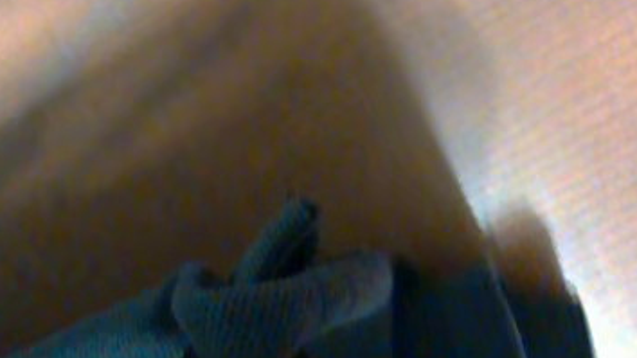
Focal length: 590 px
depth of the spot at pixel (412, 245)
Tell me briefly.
Around 17.3 cm.
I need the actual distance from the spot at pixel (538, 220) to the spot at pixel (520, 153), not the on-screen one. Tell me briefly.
2.1 cm or so.
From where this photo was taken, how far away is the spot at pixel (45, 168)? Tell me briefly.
Depth: 16.0 cm.
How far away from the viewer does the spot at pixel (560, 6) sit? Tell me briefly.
The camera is 15.0 cm from the spot at pixel (560, 6).
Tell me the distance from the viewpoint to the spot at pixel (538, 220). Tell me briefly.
Estimated at 17.2 cm.
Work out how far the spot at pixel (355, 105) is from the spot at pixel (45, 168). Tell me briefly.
About 9.0 cm.
